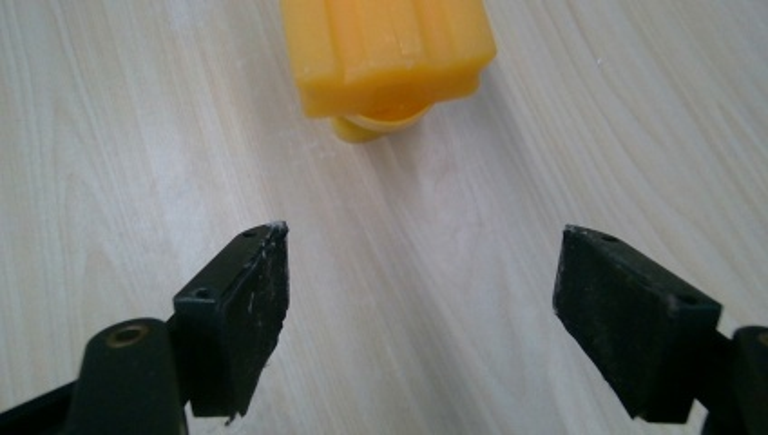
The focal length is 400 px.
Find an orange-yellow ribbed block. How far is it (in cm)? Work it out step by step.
Position in the image: (390, 57)
Endpoints: (292, 70), (480, 70)
Apparent span = 480 − 292 = 188 px
Real span ≈ 6.5 cm
Distance from the camera = focal length × real span / apparent span = 400 × 6.5 / 188 = 13.8 cm
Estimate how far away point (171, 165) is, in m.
0.207
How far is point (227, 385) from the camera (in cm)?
6.9
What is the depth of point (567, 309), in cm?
9.4
